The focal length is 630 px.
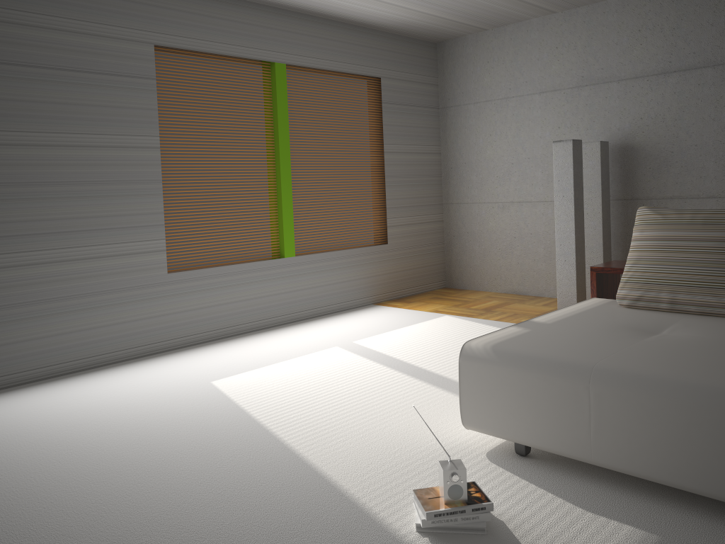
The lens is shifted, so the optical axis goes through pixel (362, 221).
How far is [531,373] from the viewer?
2.81 m

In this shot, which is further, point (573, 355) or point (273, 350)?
point (273, 350)

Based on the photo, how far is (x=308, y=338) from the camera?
18.3 feet

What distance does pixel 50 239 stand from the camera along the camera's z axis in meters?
4.67

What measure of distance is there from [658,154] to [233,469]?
5116mm

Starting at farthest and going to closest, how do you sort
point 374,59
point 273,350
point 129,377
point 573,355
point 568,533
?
point 374,59
point 273,350
point 129,377
point 573,355
point 568,533

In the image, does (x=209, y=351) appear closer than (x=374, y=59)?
Yes

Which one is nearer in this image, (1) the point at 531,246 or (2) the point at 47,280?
(2) the point at 47,280

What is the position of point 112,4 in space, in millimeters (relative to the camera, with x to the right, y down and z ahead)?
(-1999, -1735, 4999)

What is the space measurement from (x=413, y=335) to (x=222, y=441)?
253 centimetres

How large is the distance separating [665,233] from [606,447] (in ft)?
5.44

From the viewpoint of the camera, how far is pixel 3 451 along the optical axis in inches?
131

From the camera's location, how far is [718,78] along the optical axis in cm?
577

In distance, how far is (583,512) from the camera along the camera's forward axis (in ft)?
8.03

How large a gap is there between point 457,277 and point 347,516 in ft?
18.6

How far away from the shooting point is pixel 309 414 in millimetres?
3668

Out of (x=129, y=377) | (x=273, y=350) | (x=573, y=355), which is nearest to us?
(x=573, y=355)

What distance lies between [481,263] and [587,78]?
2482 mm

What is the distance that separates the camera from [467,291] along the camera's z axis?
7758 millimetres

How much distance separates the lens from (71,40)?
4777 millimetres

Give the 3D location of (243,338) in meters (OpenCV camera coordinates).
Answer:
(-1.09, 1.06, 5.73)

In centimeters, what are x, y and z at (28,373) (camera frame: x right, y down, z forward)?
(-244, 111, 457)

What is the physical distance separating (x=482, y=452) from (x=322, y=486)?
32.1 inches
